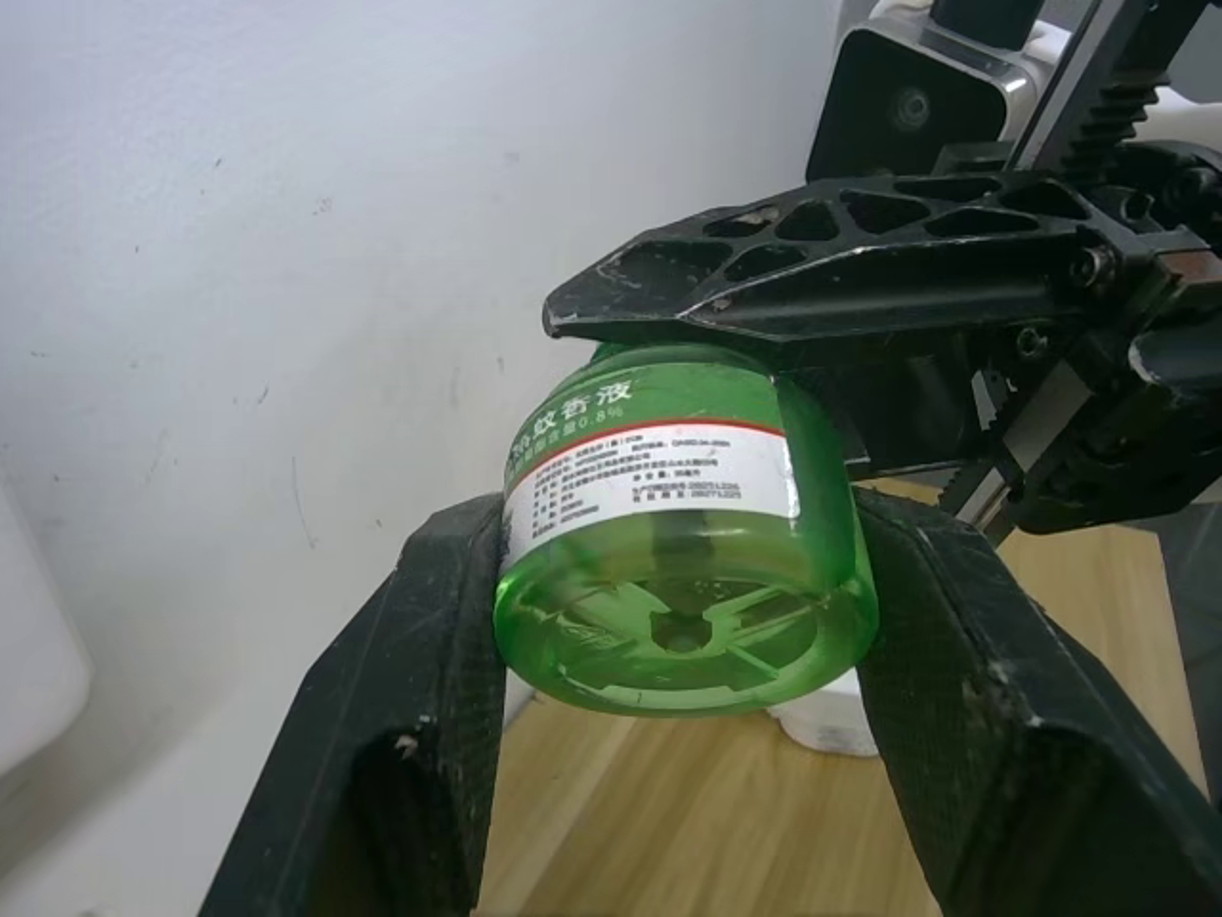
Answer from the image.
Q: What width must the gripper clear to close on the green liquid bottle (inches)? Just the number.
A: 1.5
